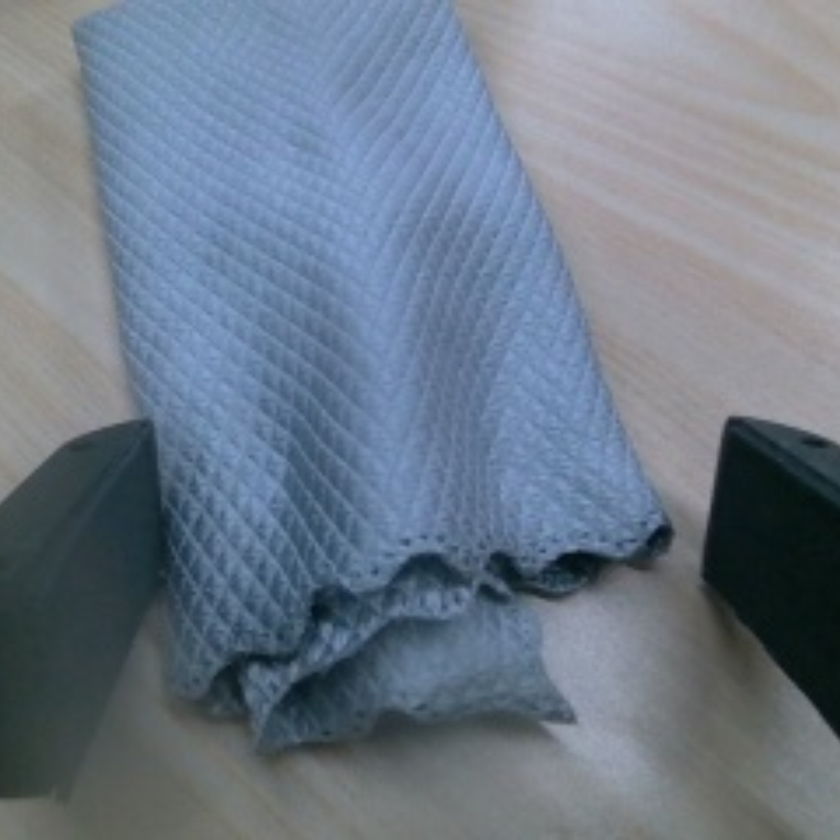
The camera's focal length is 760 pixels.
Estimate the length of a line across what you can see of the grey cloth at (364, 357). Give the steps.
True size ≈ 6.6 cm
Endpoints: (136, 392), (583, 325)
Apparent size = √((583 - 136)² + (392 - 325)²) = 452 px
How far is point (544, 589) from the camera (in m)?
0.10
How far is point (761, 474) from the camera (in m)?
0.08
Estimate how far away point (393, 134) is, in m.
0.12
